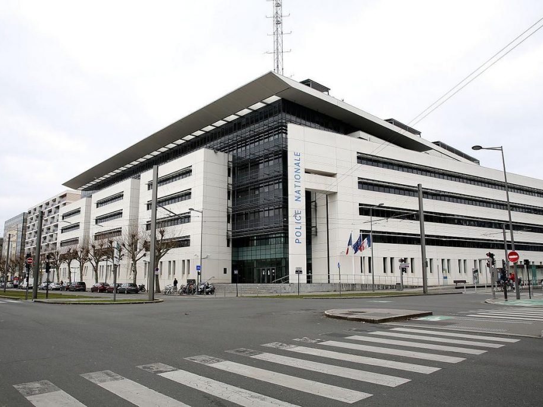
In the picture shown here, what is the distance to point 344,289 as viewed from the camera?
1773 inches

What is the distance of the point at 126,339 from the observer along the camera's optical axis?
34.4ft

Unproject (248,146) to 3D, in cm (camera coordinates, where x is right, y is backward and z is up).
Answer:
(-306, -5487, 746)

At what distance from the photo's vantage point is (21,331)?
1242 centimetres

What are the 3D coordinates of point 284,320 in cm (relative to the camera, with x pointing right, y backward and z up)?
(47, -1484, -416)

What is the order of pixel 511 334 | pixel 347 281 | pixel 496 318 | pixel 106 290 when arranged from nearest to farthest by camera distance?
pixel 511 334, pixel 496 318, pixel 347 281, pixel 106 290

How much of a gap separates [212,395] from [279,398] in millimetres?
927

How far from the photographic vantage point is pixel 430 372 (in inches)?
263

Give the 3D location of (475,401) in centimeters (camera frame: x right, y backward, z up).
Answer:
(256, -520, -249)

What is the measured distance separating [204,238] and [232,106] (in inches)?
668

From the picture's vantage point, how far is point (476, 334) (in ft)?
35.9

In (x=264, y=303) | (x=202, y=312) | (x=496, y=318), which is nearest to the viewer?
(x=496, y=318)

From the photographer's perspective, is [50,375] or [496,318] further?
[496,318]

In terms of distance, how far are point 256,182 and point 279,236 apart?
7821 mm

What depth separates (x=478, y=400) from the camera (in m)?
5.24

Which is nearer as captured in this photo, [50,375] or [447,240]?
[50,375]

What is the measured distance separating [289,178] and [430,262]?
2491cm

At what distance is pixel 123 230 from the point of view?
6773 centimetres

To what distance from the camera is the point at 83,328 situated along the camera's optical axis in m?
12.9

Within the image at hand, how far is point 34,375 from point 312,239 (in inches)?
1813

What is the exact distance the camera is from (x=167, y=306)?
2317cm

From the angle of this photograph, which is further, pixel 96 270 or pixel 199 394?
pixel 96 270

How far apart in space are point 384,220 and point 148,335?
45171 millimetres
